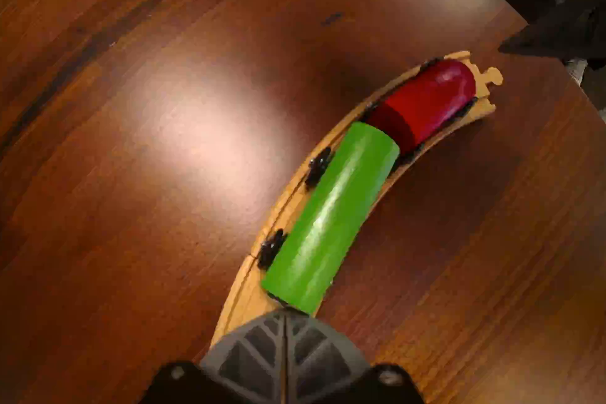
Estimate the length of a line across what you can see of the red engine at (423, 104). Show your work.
Real size: about 2.4 cm
Endpoints: (404, 82), (443, 126)
Apparent size = sqrt((443 - 404)^2 + (126 - 82)^2) = 59 px
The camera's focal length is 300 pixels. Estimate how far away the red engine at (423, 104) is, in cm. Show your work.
Depth = focal length * real size / apparent size = 300 * 2.4 / 59 = 12.2 cm
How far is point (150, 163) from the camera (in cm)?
14.4
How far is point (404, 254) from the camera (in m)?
0.155
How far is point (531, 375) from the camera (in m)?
0.158
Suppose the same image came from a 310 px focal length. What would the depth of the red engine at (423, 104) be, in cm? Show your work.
Depth = focal length * real size / apparent size = 310 * 2.4 / 59 = 12.6 cm
